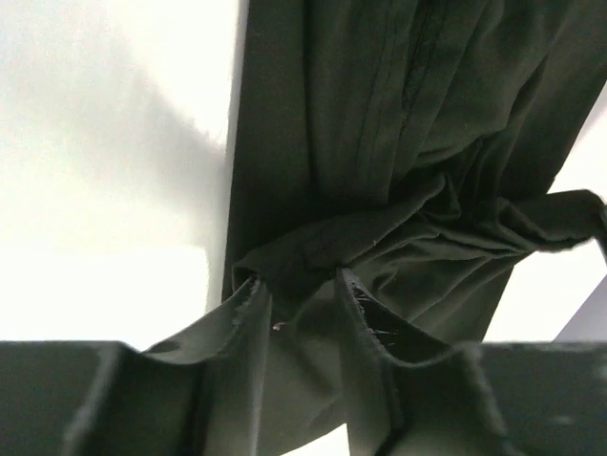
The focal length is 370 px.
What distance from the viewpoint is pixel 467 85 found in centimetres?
15.0

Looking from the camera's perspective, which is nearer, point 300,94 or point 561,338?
point 300,94

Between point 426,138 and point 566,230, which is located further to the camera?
point 566,230

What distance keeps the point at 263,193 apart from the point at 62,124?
66 millimetres

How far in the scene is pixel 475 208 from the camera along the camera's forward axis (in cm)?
20.7

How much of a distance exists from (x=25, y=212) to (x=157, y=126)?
0.146 ft

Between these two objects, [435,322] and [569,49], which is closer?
[569,49]

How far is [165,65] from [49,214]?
0.06m

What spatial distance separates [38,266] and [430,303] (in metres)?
0.19

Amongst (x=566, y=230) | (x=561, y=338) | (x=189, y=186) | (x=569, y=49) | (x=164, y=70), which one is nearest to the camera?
(x=164, y=70)

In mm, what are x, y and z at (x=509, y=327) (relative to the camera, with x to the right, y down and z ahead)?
(232, 112, 414)

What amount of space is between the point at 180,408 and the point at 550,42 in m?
0.19

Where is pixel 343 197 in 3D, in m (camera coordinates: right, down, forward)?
(0.016, -0.013, 0.154)

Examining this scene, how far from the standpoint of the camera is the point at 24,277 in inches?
4.52

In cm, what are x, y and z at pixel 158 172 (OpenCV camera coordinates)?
(-4.7, -1.8, 12.0)

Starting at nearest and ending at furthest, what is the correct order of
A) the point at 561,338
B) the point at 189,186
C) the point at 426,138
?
1. the point at 189,186
2. the point at 426,138
3. the point at 561,338

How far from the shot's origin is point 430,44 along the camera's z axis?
0.13 meters

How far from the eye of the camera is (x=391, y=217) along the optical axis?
158 mm

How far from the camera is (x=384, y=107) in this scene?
0.14m

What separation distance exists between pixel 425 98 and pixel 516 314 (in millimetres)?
355

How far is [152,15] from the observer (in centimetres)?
9.9

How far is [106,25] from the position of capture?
0.10 metres

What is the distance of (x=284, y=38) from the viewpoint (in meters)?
0.12
